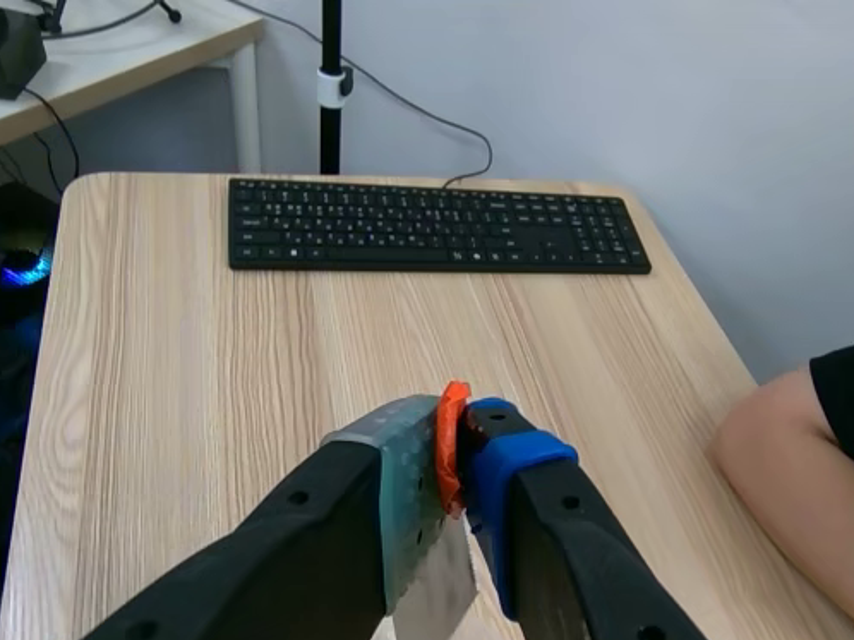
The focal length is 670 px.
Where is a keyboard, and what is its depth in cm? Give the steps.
Position in the image: (287, 223)
Edge pixels: (228, 223), (634, 232)
Size in pixels = √((634 − 228)² + (232 − 223)²) = 406 px
True size ≈ 40.3 cm
Depth = focal length × true size / size in pixels = 670 × 40.3 / 406 = 66.5 cm
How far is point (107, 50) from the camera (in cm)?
76.0
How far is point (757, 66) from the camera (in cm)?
65.8
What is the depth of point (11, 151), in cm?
90.2
